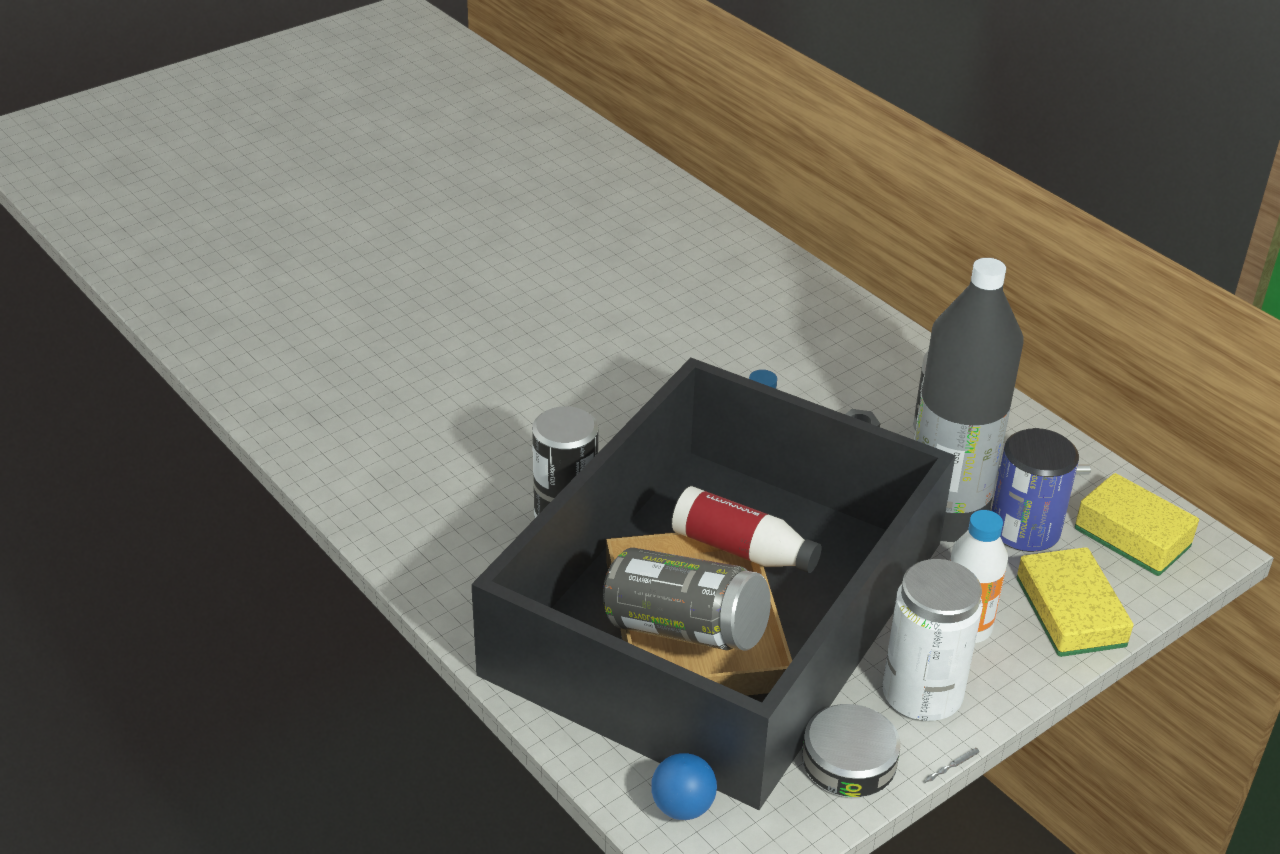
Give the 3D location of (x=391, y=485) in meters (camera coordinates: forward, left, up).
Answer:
(1.833, 0.263, -0.062)

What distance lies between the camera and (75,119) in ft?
7.925

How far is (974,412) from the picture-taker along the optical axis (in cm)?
167.5

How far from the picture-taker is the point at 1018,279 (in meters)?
2.073

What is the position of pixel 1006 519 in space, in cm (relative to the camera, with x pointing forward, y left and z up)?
(175.8, -37.2, -9.4)

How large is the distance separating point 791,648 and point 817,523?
18.2 centimetres

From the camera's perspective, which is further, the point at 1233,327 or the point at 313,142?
the point at 313,142

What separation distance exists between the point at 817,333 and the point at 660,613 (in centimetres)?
60.8

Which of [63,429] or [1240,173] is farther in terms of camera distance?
[1240,173]

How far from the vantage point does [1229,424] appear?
6.230ft

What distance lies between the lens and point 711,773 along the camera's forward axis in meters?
1.485

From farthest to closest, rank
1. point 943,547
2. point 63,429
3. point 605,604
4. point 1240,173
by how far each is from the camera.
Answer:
point 1240,173, point 63,429, point 943,547, point 605,604

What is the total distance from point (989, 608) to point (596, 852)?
0.953 meters

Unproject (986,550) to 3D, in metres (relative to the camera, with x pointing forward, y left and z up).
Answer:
(1.607, -0.322, -0.115)

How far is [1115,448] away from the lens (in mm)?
2053

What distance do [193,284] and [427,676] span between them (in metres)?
0.807

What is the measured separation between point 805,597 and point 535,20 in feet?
4.324

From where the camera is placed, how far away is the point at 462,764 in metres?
2.522

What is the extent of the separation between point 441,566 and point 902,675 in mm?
478

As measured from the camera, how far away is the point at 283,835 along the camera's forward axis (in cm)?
241.8

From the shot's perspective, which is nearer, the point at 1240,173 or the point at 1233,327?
the point at 1233,327

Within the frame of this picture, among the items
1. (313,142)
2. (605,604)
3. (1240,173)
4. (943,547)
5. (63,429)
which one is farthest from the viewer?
(1240,173)

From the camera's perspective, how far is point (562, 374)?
1988mm
